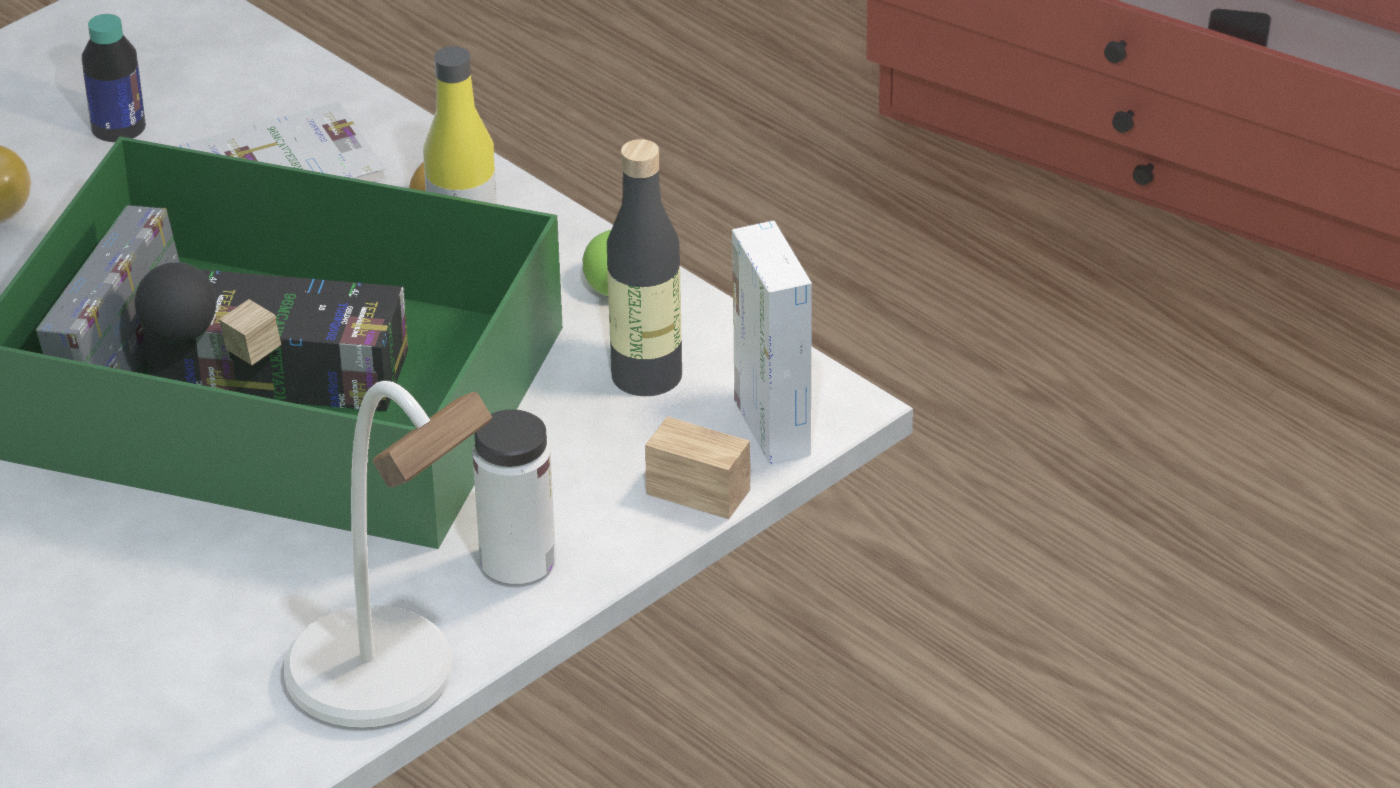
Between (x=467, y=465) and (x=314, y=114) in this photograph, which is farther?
(x=314, y=114)

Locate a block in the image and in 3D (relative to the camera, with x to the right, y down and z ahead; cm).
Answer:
(250,332), at (-36.6, -5.0, 315.9)

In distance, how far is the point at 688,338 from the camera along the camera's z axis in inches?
130.27

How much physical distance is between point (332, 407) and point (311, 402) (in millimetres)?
18

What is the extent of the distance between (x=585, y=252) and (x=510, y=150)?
1.791 m

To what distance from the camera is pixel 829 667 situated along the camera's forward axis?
4328mm

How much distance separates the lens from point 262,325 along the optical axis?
3.166m

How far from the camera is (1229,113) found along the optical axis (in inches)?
184.56

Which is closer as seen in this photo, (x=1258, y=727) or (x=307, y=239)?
(x=307, y=239)

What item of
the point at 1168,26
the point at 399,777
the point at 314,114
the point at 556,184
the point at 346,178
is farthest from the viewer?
the point at 556,184

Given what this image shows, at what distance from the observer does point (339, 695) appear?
294.5 cm

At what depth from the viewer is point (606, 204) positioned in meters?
5.015

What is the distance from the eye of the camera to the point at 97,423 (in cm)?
313.5

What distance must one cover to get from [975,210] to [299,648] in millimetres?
2156

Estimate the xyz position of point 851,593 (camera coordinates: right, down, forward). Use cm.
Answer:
(17.3, 22.7, 442.4)

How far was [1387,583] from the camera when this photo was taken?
174.13 inches

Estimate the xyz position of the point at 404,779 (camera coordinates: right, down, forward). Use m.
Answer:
(-0.320, 0.417, 4.201)

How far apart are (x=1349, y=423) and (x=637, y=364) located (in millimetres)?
1644
